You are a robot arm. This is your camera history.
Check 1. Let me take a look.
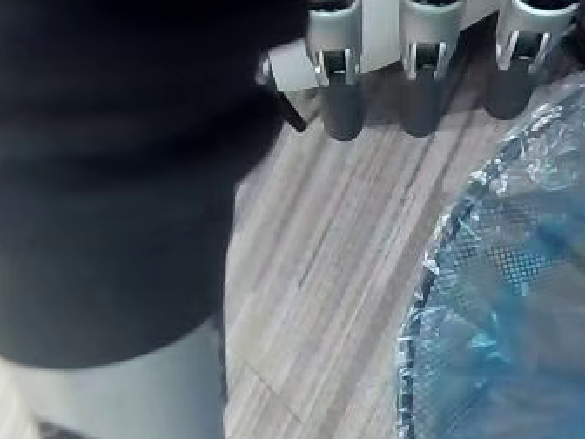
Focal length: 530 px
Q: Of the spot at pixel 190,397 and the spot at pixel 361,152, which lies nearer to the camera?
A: spot at pixel 190,397
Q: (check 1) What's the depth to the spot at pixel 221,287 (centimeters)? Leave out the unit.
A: 7.1
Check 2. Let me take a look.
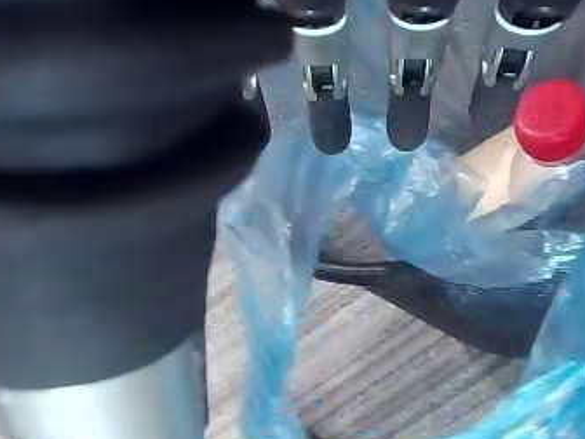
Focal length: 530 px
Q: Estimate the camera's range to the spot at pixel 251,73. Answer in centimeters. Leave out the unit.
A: 6.0
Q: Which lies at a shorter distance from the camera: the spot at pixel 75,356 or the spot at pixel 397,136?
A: spot at pixel 75,356
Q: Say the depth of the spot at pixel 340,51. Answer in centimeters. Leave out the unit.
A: 13.2
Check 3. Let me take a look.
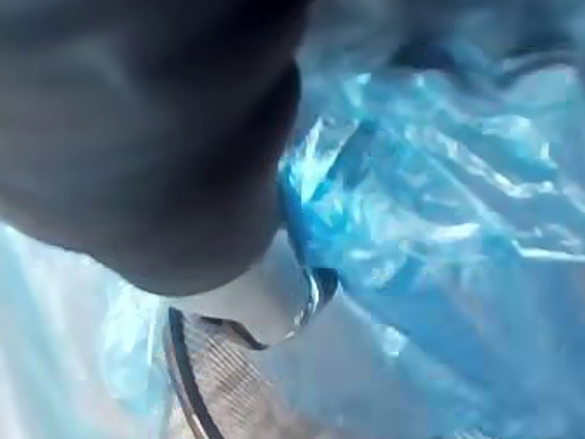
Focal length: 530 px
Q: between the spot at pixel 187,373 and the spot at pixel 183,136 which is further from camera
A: spot at pixel 187,373
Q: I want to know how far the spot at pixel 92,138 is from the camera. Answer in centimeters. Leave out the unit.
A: 5.6
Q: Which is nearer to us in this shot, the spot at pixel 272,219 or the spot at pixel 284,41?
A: spot at pixel 284,41
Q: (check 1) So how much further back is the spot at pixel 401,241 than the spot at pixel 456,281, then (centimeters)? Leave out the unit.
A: 38.3
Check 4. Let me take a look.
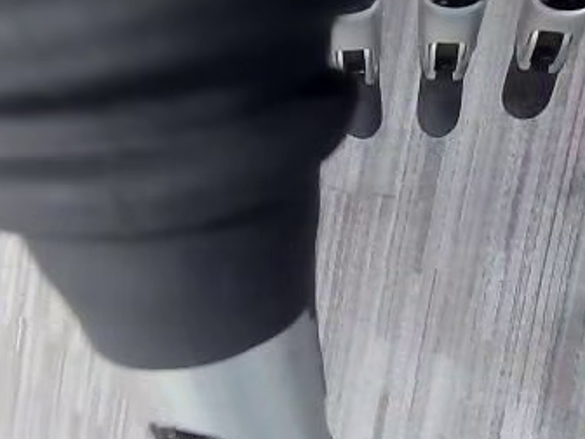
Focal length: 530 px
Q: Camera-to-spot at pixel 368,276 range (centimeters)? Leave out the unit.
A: 68.2
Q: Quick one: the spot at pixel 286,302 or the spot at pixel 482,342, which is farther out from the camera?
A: spot at pixel 482,342
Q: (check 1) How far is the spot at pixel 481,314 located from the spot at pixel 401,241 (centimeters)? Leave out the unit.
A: 38.1
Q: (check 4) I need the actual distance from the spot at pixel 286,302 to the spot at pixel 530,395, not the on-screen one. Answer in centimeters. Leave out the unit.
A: 58.1
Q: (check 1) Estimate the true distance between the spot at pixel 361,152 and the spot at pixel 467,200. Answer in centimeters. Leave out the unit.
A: 53.1
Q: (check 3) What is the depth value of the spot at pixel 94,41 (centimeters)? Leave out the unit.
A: 4.7
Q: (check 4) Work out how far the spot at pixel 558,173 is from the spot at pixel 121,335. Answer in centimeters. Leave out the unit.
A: 57.6
